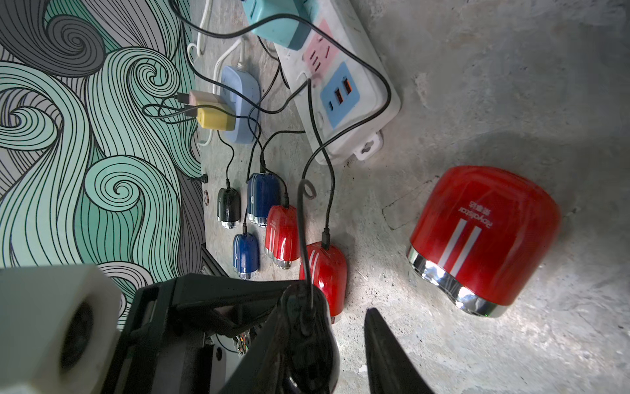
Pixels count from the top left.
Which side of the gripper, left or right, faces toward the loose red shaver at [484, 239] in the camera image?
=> Right.
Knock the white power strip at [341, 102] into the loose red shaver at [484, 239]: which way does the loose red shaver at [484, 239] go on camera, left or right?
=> Right.
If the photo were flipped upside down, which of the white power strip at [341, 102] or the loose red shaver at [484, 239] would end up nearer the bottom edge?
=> The white power strip.
